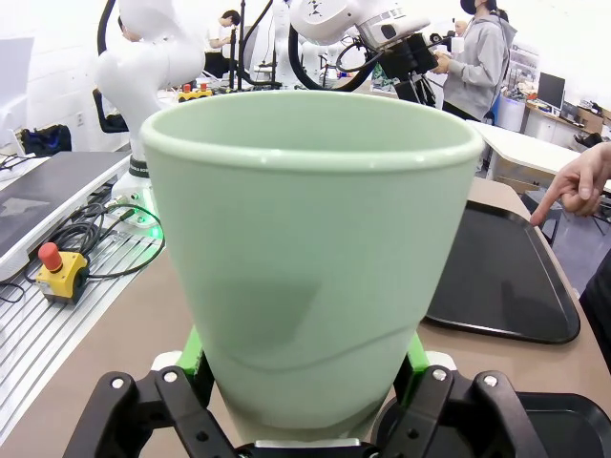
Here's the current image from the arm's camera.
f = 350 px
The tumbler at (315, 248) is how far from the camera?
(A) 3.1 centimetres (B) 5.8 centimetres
(B)
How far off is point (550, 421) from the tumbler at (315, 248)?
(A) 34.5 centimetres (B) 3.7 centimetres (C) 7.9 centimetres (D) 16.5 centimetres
(A)
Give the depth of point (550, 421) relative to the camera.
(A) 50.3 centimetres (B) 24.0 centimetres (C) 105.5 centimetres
(B)
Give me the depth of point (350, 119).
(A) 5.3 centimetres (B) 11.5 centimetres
(B)
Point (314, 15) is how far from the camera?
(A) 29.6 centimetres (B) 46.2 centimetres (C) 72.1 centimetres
(B)
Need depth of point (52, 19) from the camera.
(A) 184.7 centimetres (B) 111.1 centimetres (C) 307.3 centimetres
(A)
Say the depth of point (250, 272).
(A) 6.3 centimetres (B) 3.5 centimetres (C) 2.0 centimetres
(A)
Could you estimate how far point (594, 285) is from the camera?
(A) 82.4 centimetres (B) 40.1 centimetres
(B)
